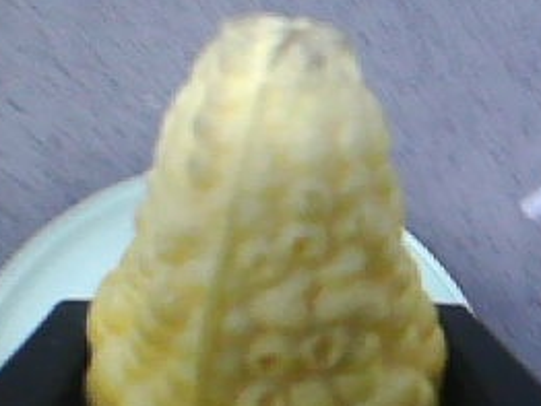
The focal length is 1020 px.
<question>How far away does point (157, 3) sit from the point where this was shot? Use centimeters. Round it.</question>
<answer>Point (157, 3) sits about 42 centimeters away.</answer>
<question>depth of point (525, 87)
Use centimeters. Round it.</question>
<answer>46 centimeters from the camera.</answer>
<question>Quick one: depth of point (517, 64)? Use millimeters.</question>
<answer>458 millimeters, roughly.</answer>
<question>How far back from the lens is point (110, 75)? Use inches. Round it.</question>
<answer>Close to 16 inches.</answer>
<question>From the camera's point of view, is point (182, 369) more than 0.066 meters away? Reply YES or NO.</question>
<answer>YES</answer>
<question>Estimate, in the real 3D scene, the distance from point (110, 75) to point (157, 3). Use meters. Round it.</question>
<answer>approx 0.04 meters</answer>
